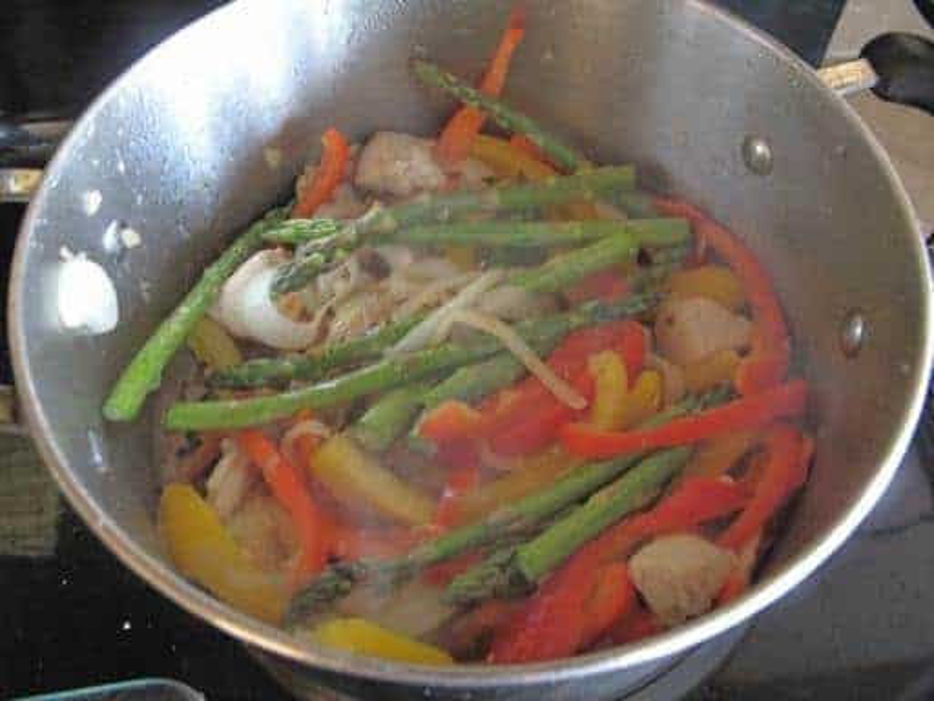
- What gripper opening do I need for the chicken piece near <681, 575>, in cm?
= 2.9
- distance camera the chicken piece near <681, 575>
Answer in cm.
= 44.9
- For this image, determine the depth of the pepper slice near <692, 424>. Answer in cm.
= 48.8
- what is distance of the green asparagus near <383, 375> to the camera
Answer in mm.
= 495
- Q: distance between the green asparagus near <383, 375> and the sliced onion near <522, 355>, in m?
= 0.045
